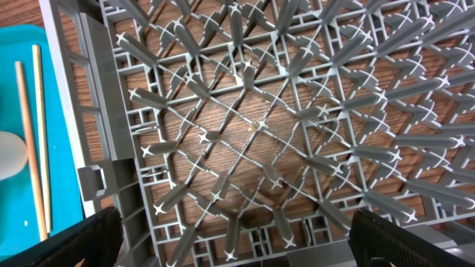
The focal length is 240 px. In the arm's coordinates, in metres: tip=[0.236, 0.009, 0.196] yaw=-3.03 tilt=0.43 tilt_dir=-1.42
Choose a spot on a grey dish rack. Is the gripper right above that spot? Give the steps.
Grey dish rack: pixel (423, 23)
Where the gripper would land: (239, 161)
Error right in the picture ~ 0.158 m
Error up in the picture ~ 0.128 m
Picture right, in the arm's axes = (cos(yaw), sin(yaw)) = (cos(-3.03), sin(-3.03)) = (-0.994, -0.111)
Picture up, in the arm's axes = (-sin(yaw), cos(yaw)) = (0.111, -0.994)
Move = error right * picture right + error up * picture up = 0.158 * (-0.994, -0.111) + 0.128 * (0.111, -0.994) = (-0.143, -0.145) m
New position = tip + move = (0.236, 0.009) + (-0.143, -0.145) = (0.093, -0.136) m
Distance to move = sqrt((-0.143)**2 + (-0.145)**2) = 0.204 m
Lined up (within 0.02 m)? 0.204 >= 0.02, so no
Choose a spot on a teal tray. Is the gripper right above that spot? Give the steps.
Teal tray: pixel (22, 36)
Where the gripper would land: (239, 161)
Error right in the picture ~ -0.282 m
Error up in the picture ~ 0.158 m
Picture right, in the arm's axes = (cos(yaw), sin(yaw)) = (cos(-3.03), sin(-3.03)) = (-0.994, -0.111)
Picture up, in the arm's axes = (-sin(yaw), cos(yaw)) = (0.111, -0.994)
Move = error right * picture right + error up * picture up = -0.282 * (-0.994, -0.111) + 0.158 * (0.111, -0.994) = (0.298, -0.126) m
New position = tip + move = (0.236, 0.009) + (0.298, -0.126) = (0.534, -0.117) m
Distance to move = sqrt(0.298**2 + (-0.126)**2) = 0.324 m
Lined up (within 0.02 m)? 0.324 >= 0.02, so no
